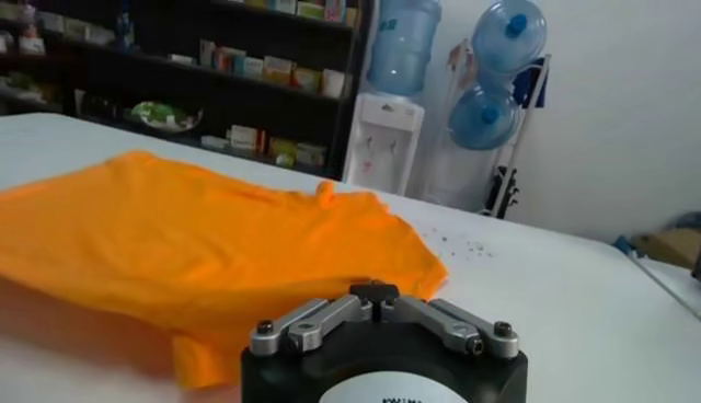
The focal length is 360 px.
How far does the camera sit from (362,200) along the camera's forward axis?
63.1cm

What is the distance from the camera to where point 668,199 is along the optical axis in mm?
1822

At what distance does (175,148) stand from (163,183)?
0.629 feet

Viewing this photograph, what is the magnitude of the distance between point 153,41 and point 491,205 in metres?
1.996

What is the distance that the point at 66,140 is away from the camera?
64.9 centimetres

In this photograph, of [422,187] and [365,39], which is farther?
[422,187]

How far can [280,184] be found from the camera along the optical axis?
2.136 feet

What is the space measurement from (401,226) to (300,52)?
155.8 cm

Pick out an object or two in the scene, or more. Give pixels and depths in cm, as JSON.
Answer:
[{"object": "T-shirt", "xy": [187, 252], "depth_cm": 40.7}]

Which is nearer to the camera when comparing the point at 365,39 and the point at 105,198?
the point at 105,198

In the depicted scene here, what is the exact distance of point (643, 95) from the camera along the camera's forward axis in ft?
5.487

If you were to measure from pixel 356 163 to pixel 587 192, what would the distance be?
4.035ft

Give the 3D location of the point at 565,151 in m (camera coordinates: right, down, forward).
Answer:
(1.065, -0.272, 1.818)

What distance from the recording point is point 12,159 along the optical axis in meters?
0.539

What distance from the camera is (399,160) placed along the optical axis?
161.2 cm

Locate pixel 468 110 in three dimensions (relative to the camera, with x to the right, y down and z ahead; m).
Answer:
(0.468, -0.393, 1.490)

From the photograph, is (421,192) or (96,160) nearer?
(96,160)

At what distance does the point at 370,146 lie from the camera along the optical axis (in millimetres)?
1600
